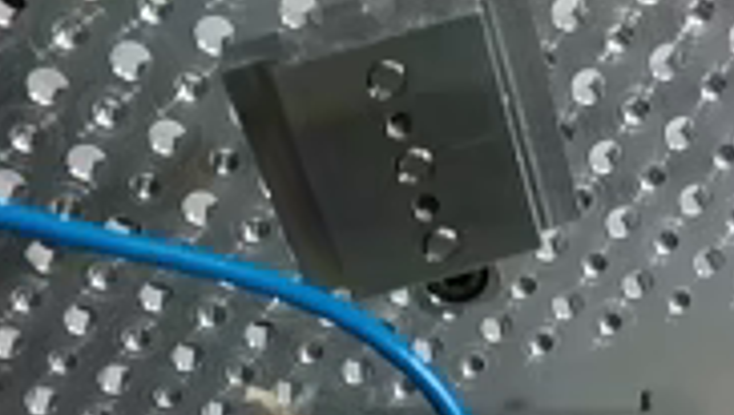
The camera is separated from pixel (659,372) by 330 mm.
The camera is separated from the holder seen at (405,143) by 176 mm.
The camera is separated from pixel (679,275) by 317 mm.
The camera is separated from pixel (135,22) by 285 mm.
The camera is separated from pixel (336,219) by 182 mm.
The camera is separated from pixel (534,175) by 180 mm.
